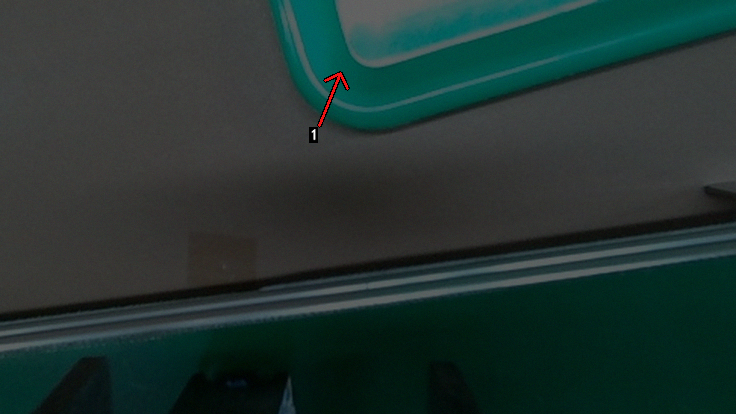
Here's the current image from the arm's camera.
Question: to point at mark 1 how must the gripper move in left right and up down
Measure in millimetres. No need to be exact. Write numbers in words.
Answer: Twenty-one millimetres right, eighty-seven millimetres up.

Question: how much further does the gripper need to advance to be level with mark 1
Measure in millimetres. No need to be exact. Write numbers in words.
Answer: Fifty-nine millimetres.

